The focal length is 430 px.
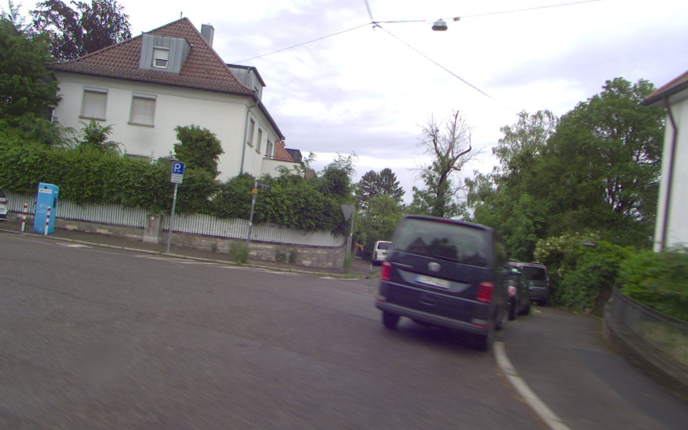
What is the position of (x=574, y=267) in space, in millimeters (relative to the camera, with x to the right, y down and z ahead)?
(10179, 2246, 18647)

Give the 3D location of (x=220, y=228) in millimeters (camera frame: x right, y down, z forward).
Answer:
(-5122, 524, 17831)

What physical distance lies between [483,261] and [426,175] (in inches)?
1337

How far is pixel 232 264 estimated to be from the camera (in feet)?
47.0

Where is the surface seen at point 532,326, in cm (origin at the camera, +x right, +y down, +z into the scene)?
(462, 261, 1032)

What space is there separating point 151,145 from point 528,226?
2020 centimetres

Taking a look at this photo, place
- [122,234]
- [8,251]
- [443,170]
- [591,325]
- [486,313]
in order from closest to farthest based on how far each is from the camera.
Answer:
[486,313] → [8,251] → [591,325] → [122,234] → [443,170]

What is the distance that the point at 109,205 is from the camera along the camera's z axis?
1801cm

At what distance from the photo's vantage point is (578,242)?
1750 cm

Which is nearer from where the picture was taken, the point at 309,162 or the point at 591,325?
the point at 591,325

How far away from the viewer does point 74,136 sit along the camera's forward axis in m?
22.9

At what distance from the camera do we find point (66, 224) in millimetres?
18040

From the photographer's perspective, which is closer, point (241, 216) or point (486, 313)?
point (486, 313)

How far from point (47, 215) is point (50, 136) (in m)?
5.91

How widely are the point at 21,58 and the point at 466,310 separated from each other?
24174 mm

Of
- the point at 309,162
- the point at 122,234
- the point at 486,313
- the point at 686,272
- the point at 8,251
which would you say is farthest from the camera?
the point at 309,162

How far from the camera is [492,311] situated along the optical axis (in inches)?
251

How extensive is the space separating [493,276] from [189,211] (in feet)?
46.6

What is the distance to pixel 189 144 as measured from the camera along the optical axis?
1896 cm

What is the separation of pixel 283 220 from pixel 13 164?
1120 centimetres

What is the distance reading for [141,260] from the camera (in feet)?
37.1

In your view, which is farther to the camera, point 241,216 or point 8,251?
point 241,216

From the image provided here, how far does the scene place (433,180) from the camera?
39744mm
